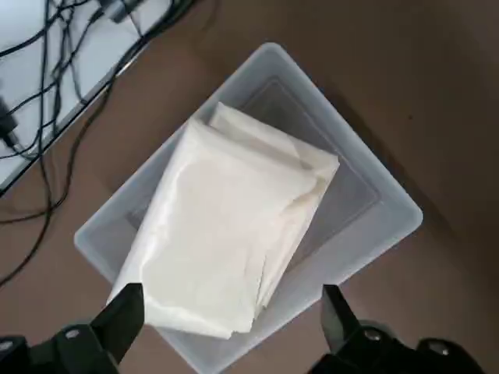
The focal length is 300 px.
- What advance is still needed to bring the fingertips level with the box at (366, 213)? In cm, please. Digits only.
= 25.1
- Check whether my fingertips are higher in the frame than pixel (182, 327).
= yes
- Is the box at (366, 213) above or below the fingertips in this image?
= above
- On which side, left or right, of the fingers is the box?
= right
